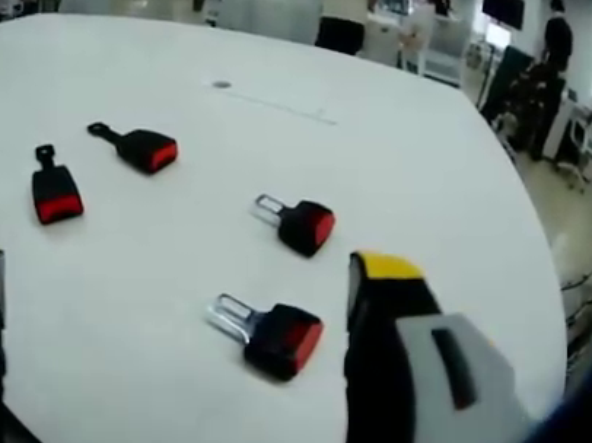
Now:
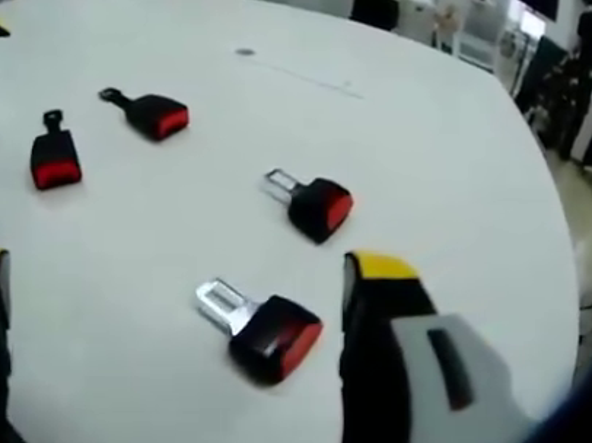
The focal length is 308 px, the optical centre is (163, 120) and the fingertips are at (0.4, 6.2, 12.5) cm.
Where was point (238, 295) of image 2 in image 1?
[245, 307]
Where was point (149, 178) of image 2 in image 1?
[145, 209]
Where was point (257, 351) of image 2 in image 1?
[270, 353]
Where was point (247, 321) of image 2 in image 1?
[255, 329]
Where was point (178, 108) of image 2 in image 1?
[168, 142]
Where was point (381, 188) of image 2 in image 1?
[359, 206]
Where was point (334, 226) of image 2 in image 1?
[321, 242]
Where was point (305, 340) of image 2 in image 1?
[309, 342]
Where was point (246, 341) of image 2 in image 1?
[259, 346]
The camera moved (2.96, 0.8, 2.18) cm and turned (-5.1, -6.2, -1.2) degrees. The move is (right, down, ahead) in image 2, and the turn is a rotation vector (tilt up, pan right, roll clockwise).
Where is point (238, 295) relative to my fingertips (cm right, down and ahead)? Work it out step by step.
In image 1: (245, 307)
Lens distortion: too large to triangulate
Depth ≈ 18.5 cm
Right of the camera ≈ 5.2 cm
Down from the camera ≈ 12.1 cm
Offset = (right, down, depth) - fingertips = (5.2, 12.1, 18.5) - (0.4, 6.2, 12.5) = (4.8, 5.9, 6.0) cm
Between the fingers? no
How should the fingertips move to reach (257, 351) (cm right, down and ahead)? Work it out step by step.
In image 1: (270, 353)
Lens distortion: too large to triangulate
Depth ≈ 13.2 cm
Right of the camera ≈ 5.3 cm
Down from the camera ≈ 13.1 cm
Offset = (right, down, depth) - fingertips = (5.3, 13.1, 13.2) - (0.4, 6.2, 12.5) = (4.9, 6.9, 0.7) cm
Between the fingers? no
